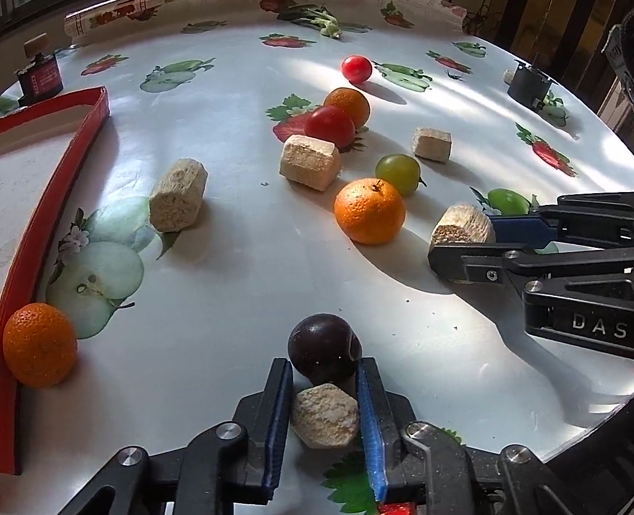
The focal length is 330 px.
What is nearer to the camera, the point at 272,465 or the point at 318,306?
the point at 272,465

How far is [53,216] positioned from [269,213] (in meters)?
0.13

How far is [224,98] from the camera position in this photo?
264 millimetres

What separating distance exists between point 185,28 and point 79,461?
2.071 feet

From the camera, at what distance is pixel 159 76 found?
0.983ft

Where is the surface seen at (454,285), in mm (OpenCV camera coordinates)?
(73, 14, 165)

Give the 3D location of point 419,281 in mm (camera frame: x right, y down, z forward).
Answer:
(52, 12, 163)

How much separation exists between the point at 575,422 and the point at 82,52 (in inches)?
30.97

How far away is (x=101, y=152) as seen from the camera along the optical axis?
8.20 inches

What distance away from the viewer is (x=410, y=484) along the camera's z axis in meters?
0.06

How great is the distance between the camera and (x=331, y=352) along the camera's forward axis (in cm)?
11.1

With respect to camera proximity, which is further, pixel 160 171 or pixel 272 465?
pixel 160 171

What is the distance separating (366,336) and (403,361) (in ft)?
0.07

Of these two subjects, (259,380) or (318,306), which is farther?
(318,306)

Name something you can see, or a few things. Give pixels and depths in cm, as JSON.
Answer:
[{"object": "red tomato", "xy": [330, 126], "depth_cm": 20.9}, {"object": "dark plum", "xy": [324, 348], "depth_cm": 11.1}, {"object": "red tray", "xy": [87, 145], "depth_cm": 19.8}, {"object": "green grape-like fruit", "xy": [397, 174], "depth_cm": 18.8}, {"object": "pale hexagonal block", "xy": [324, 415], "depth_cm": 10.1}]

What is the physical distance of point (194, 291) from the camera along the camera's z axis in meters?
0.15

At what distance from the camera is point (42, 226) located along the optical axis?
13.4cm

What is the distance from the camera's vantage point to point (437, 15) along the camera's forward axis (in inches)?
23.79
